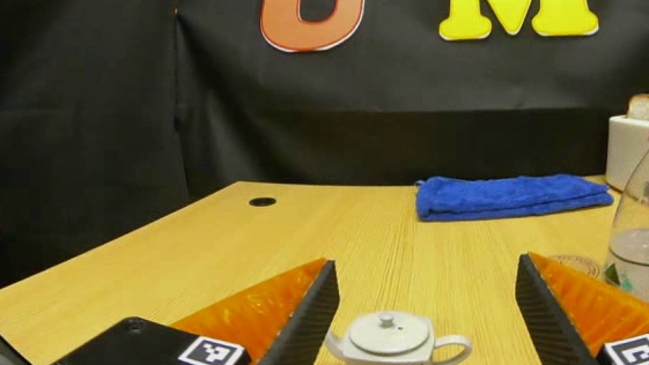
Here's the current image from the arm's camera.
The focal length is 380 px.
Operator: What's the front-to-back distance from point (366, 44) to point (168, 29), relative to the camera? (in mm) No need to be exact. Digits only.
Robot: 132
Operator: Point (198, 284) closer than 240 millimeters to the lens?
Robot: No.
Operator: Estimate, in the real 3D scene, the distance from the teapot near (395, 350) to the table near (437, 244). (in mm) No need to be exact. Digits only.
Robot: 299
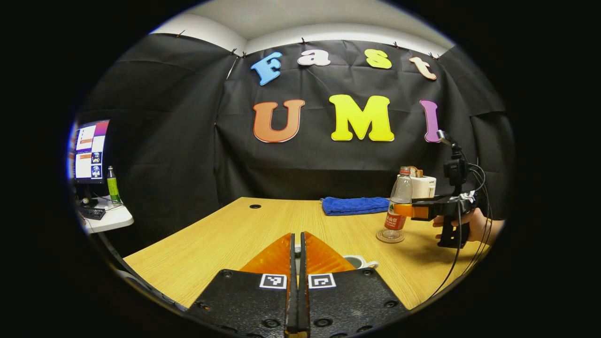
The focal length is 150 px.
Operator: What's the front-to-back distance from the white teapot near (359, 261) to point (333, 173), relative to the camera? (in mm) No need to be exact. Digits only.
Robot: 552
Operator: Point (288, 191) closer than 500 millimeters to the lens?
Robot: No.
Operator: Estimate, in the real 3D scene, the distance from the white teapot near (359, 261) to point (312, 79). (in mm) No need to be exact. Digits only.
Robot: 984
